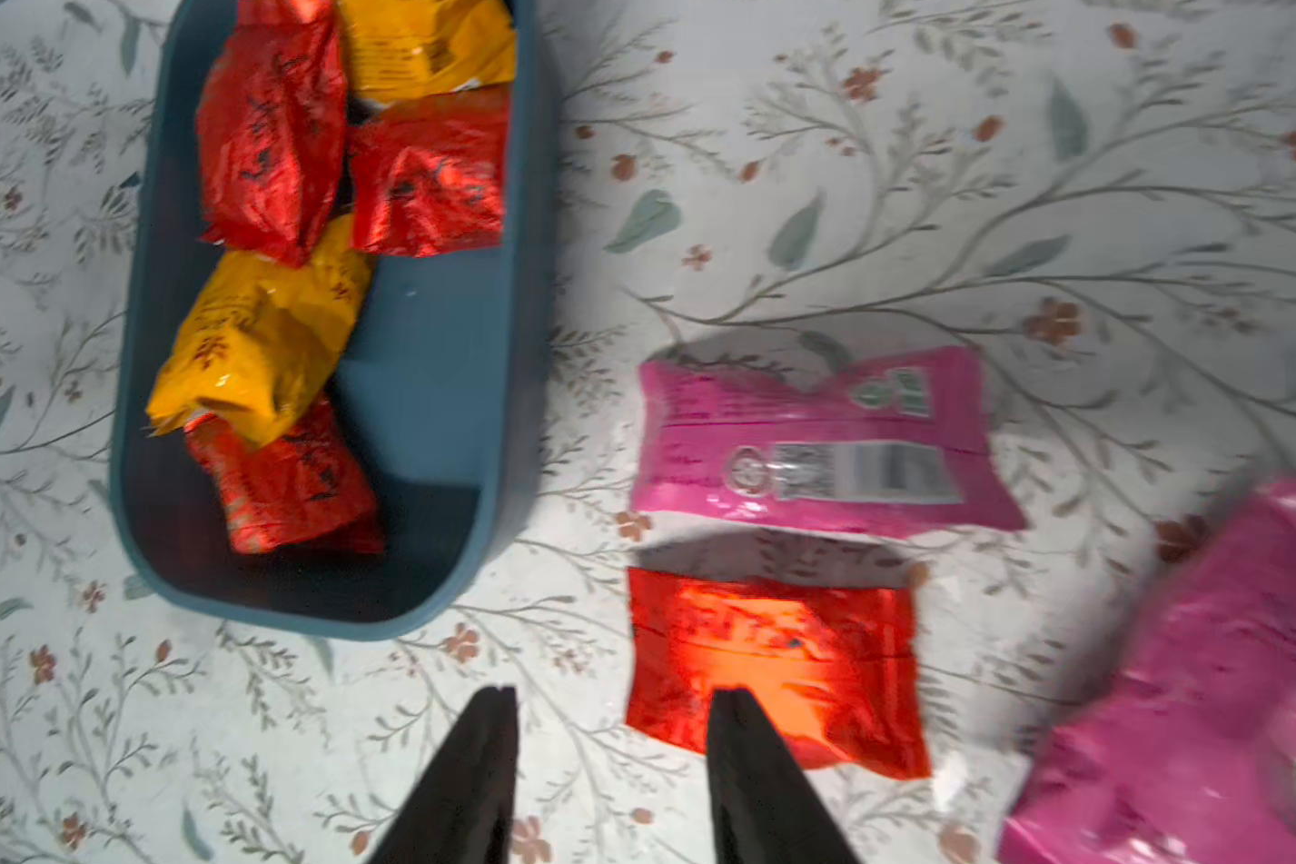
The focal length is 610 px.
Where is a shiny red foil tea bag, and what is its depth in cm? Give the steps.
Location: (805, 644)
Edge pixels: (636, 663), (915, 685)
Span in pixels = sqrt((915 - 636)**2 + (685 - 663)**2) = 280 px
Physical span ~ 9.5 cm
Distance from the camera = focal length * physical span / span in pixels = 610 * 9.5 / 280 = 20.7 cm
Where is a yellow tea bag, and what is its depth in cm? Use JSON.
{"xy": [266, 326], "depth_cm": 23.5}
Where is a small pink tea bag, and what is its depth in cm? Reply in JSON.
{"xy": [865, 455], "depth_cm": 17.3}
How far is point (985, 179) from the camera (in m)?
0.223
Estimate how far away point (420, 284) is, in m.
0.278
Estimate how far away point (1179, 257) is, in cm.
20.4
